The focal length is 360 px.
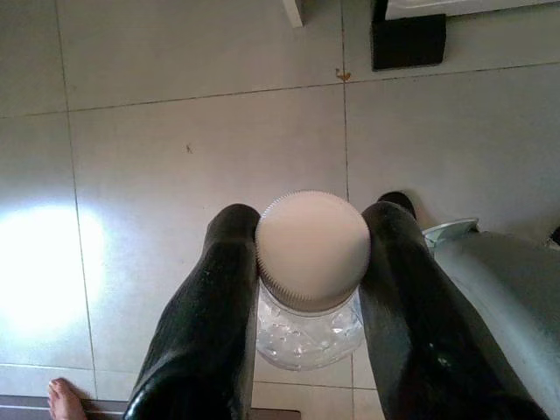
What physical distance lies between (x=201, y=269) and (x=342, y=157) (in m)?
0.60

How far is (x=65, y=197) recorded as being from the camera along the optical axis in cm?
77.1

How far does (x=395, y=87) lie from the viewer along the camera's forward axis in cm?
61.8

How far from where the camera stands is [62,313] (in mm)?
812

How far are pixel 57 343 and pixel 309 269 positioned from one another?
966 mm

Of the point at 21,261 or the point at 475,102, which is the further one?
the point at 21,261

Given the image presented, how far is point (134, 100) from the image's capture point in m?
0.71

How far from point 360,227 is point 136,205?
72.6cm

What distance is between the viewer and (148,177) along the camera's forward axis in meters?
0.72

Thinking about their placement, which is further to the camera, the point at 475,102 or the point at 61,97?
the point at 61,97

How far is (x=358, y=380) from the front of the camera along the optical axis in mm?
697

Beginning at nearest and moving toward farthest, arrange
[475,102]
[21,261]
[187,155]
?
1. [475,102]
2. [187,155]
3. [21,261]

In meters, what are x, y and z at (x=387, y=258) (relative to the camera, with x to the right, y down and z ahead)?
(0.022, 0.010, 0.075)

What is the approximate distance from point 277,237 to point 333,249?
13 mm

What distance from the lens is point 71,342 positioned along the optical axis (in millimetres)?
819

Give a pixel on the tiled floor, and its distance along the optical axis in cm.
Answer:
[176,131], 69.9 cm

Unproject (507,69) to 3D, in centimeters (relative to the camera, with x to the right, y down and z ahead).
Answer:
(37.4, -23.3, 58.8)

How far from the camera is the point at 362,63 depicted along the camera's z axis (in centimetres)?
62.2

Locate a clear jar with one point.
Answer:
[310,262]
